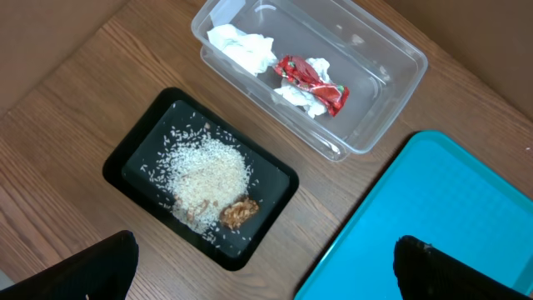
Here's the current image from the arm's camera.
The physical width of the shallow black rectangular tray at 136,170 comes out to 19.7 centimetres.
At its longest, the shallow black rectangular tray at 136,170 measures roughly 27.9 centimetres.
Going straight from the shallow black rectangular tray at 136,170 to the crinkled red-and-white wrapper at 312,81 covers 32.8 centimetres.
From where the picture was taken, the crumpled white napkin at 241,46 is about 45.4 centimetres away.
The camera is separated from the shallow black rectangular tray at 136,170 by 45.6 centimetres.
